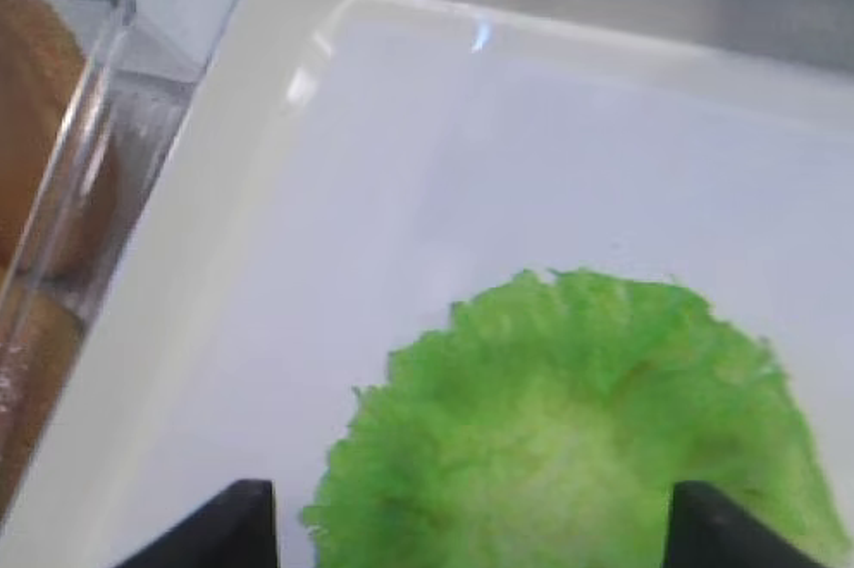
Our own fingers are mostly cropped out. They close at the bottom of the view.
From the end effector fingertips to the lettuce it is 5 cm.
